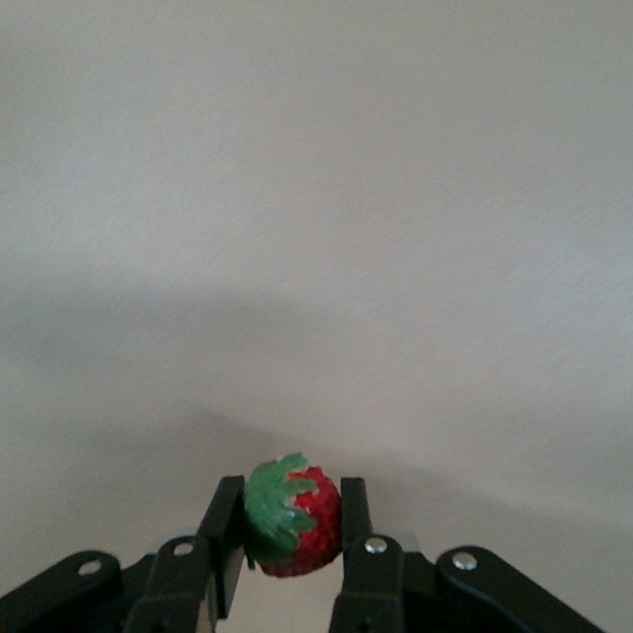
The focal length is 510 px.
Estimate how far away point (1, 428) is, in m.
0.228
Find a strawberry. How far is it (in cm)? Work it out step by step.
Position in the image: (292, 501)
Endpoints: (290, 455), (294, 575)
Size in the image = √((294 - 290)² + (575 - 455)²) = 120 px
True size ≈ 3.2 cm
Distance from the camera = focal length · true size / size in the image = 510 · 3.2 / 120 = 13.6 cm
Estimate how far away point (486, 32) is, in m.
0.204
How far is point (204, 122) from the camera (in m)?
0.216
